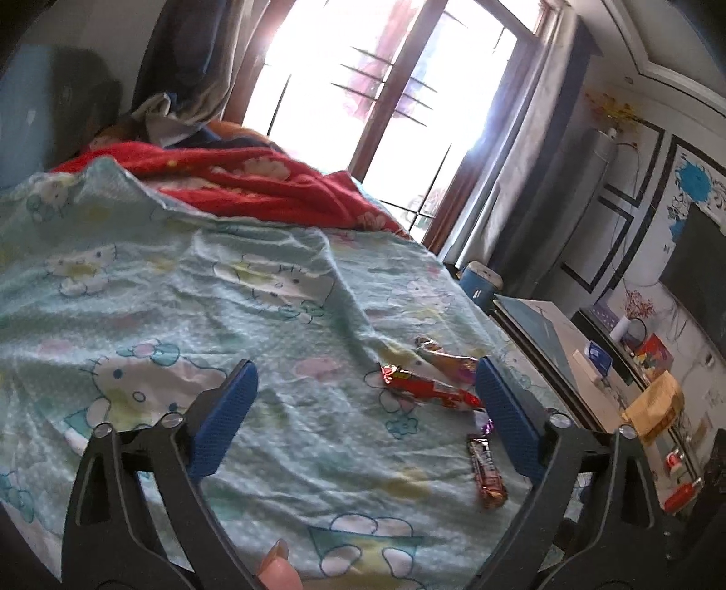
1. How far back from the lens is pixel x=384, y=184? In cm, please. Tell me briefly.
179.3 cm, roughly.
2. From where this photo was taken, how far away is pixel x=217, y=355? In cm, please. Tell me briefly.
Somewhere near 18.6 cm.
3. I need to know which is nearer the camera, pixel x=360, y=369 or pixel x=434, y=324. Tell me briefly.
Should be pixel x=360, y=369.
